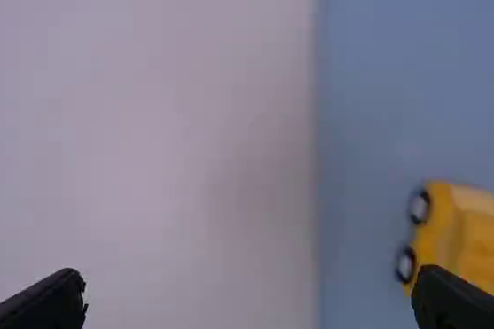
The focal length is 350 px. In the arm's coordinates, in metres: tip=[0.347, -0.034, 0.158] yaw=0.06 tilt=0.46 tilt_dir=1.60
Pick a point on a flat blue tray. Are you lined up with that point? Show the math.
Flat blue tray: at (406, 75)
Where the gripper would land: (247, 201)
Gap right in the picture ≈ 0.139 m
Gap up in the picture ≈ 0.106 m
Picture right, in the arm's axes = (cos(yaw), sin(yaw)) = (cos(0.06), sin(0.06)) = (0.998, 0.060)
Picture up, in the arm's axes = (-sin(yaw), cos(yaw)) = (-0.060, 0.998)
Move = gap right · picture right + gap up · picture up = 0.139 · (0.998, 0.060) + 0.106 · (-0.060, 0.998) = (0.132, 0.114) m
New position = tip + move = (0.347, -0.034) + (0.132, 0.114) = (0.479, 0.080) m
Distance to move = √(0.132² + 0.114²) = 0.174 m
Lined up (within 0.02 m)? 0.174 ≥ 0.02, so no
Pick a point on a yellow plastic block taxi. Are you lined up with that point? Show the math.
Yellow plastic block taxi: at (464, 236)
Where the gripper would land: (247, 201)
Gap right in the picture ≈ 0.156 m
Gap up in the picture ≈ -0.022 m
Picture right, in the arm's axes = (cos(yaw), sin(yaw)) = (cos(0.06), sin(0.06)) = (0.998, 0.060)
Picture up, in the arm's axes = (-sin(yaw), cos(yaw)) = (-0.060, 0.998)
Move = gap right · picture right + gap up · picture up = 0.156 · (0.998, 0.060) + (-0.022) · (-0.060, 0.998) = (0.157, -0.013) m
New position = tip + move = (0.347, -0.034) + (0.157, -0.013) = (0.504, -0.047) m
Distance to move = √(0.157² + (-0.013)²) = 0.158 m
Lined up (within 0.02 m)? 0.158 ≥ 0.02, so no
